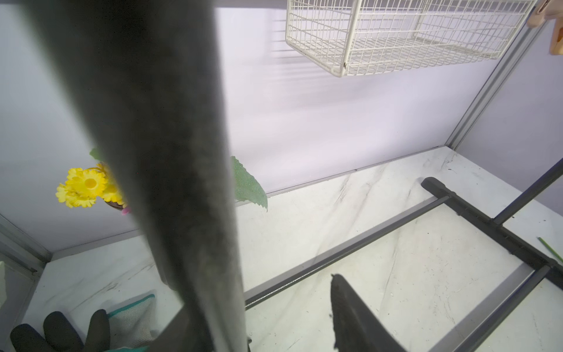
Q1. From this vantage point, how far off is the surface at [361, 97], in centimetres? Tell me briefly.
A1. The surface at [361, 97] has a depth from the camera of 45.7 centimetres.

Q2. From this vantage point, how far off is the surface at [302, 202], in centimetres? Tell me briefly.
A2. The surface at [302, 202] has a depth from the camera of 48.9 centimetres.

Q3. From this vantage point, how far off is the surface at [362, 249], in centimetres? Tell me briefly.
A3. The surface at [362, 249] has a depth from the camera of 40.6 centimetres.

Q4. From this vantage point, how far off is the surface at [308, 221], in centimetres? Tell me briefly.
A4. The surface at [308, 221] has a depth from the camera of 45.1 centimetres.

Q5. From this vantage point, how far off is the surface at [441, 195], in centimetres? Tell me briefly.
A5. The surface at [441, 195] has a depth from the camera of 51.2 centimetres.

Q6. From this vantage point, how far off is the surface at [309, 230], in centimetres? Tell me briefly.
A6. The surface at [309, 230] has a depth from the camera of 43.4 centimetres.

